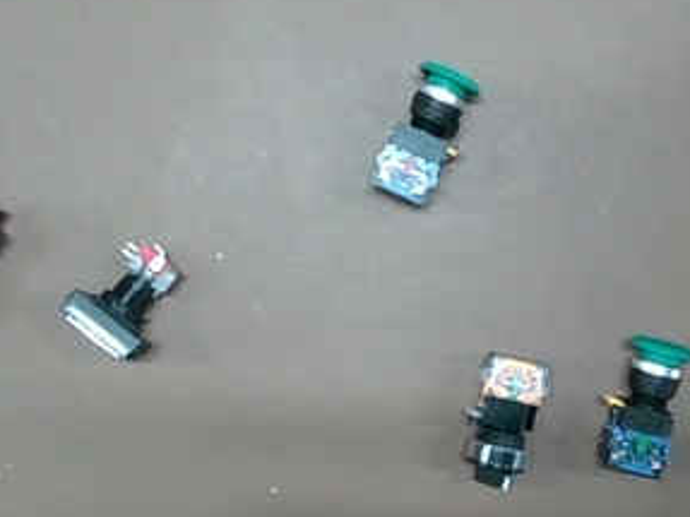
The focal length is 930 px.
> How much distance separates the camera from the point at (219, 140)? Tell me briefly.
It's 56.5cm away.
> How far does the camera sit from the point at (20, 472)? Tell me briefly.
That's 56.8cm.
> How far off is the point at (150, 61) from the point at (450, 347)? Tell me briefly.
About 24.9cm apart.
> Find the distance between the point at (229, 155) and the camera. Tell me briefly.
It's about 56.5cm away.
> What distance is the point at (450, 347) from the camera at? Tell me briefly.
The depth is 55.7cm.
> How much distance lies between the point at (361, 46) and the point at (20, 472), point to point? Tell me briefly.
They're about 33.1cm apart.
> how far away is the point at (361, 46) from the camera in this shot
Tell me briefly.
Maybe 56.2cm.
> Judging from the image, how far is the point at (229, 155) from the point at (219, 140)? Tell me briefly.
About 1.0cm apart.
